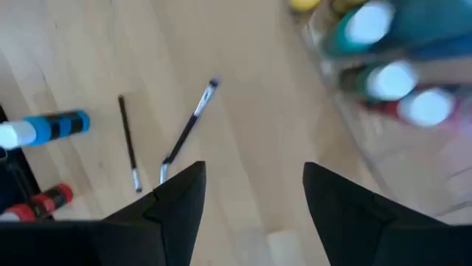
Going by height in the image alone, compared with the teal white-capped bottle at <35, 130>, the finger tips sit lower.
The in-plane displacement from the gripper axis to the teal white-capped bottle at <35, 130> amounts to 233 mm left and 36 mm down.
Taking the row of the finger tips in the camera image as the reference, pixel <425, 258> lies below it.
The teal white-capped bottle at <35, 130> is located 280 mm from the end effector's fingertips.
